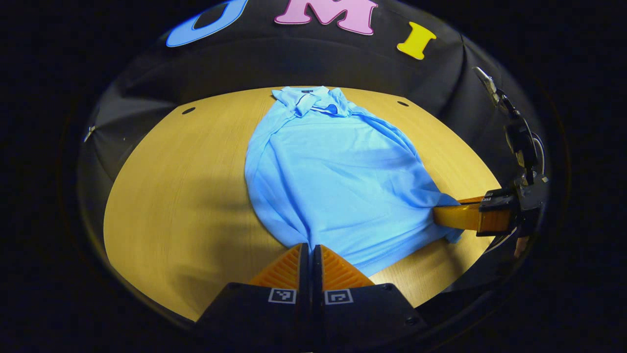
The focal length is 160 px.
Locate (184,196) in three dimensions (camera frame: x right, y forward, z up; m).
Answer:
(-0.174, 0.156, -0.027)

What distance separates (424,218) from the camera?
0.542ft

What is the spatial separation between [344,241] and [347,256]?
18 millimetres

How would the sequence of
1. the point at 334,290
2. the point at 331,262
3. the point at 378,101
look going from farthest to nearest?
the point at 378,101 > the point at 331,262 > the point at 334,290

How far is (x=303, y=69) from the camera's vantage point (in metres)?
0.44

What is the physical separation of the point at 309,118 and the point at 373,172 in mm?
185

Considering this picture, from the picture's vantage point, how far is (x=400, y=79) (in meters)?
0.49

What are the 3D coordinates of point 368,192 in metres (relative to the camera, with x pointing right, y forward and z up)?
(0.071, 0.187, -0.021)

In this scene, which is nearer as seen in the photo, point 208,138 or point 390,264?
point 390,264

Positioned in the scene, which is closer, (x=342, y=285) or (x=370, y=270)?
(x=342, y=285)

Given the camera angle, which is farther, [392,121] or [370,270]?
[392,121]

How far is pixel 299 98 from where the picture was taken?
1.121ft

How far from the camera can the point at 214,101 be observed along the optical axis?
15.49 inches

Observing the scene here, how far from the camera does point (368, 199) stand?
0.596 ft

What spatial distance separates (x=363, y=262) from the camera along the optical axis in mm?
132

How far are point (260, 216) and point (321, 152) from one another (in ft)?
0.45

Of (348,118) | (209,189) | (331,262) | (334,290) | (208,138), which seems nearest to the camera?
(334,290)

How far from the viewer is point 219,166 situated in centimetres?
19.8

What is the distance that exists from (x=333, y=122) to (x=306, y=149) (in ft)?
0.37

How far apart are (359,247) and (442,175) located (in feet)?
0.81

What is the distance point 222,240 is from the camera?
12.9cm

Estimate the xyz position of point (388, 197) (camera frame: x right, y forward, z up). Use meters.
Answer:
(0.100, 0.185, -0.028)

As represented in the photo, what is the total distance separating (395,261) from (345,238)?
0.07m
